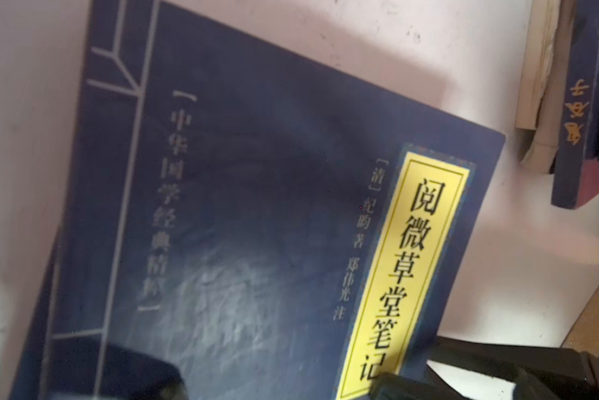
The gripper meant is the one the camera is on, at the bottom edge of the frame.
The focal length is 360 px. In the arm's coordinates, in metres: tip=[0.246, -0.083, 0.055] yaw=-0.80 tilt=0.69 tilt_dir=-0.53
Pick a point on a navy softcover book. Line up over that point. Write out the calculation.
Navy softcover book: at (274, 197)
Spot straight below the gripper: (290, 338)
Error right in the image ≈ -0.004 m
Error up in the image ≈ 0.047 m
Image right, in the arm's axes = (cos(yaw), sin(yaw)) = (cos(-0.80), sin(-0.80)) = (0.697, -0.717)
Image up, in the arm's axes = (-sin(yaw), cos(yaw)) = (0.717, 0.697)
Move = error right · image right + error up · image up = -0.004 · (0.697, -0.717) + 0.047 · (0.717, 0.697) = (0.031, 0.036) m
Goal = tip + move = (0.246, -0.083) + (0.031, 0.036) = (0.277, -0.047) m
Length of the move = √(0.031² + 0.036²) = 0.048 m
Already lined up (within 0.02 m)? 0.048 ≥ 0.02, so no
